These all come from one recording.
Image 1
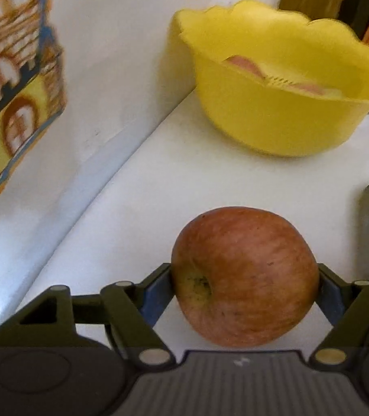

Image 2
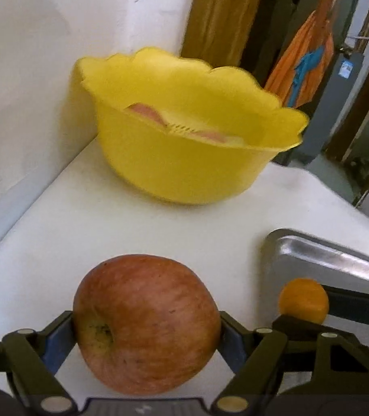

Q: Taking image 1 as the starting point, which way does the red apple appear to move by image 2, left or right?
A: Left
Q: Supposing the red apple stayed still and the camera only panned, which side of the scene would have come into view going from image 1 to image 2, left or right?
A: Right
